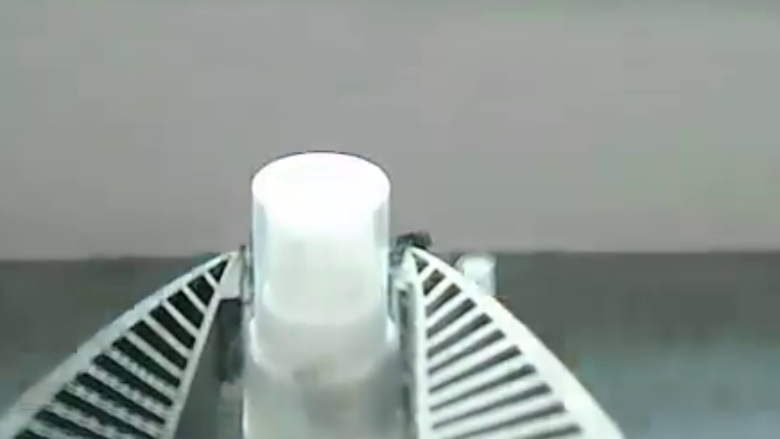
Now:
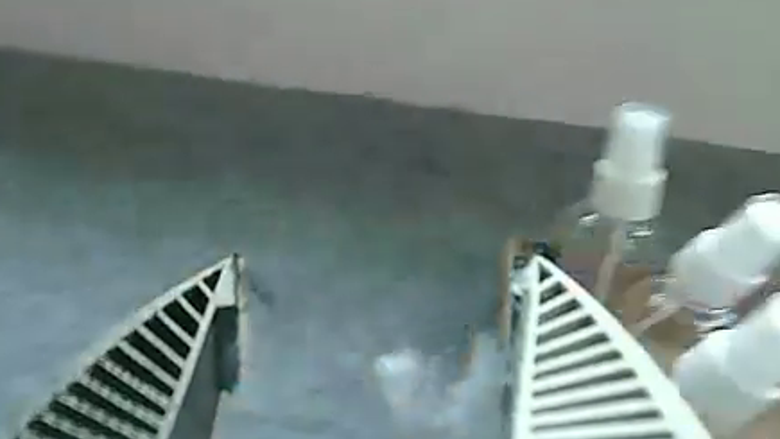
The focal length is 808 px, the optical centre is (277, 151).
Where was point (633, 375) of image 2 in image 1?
on the gripper
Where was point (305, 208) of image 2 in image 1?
hidden
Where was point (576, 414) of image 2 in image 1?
on the gripper
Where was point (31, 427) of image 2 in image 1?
on the gripper
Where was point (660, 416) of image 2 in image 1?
on the gripper
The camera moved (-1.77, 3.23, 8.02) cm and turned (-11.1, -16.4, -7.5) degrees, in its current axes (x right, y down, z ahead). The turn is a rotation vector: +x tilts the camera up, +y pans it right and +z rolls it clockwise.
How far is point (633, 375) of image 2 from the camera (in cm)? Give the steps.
Same point in image 1: it moves with the camera, so can't triangulate
Depth ≈ 9.4 cm
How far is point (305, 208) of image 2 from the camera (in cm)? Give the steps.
Same point in image 1: hidden, so can't triangulate
Depth ≈ 41.9 cm
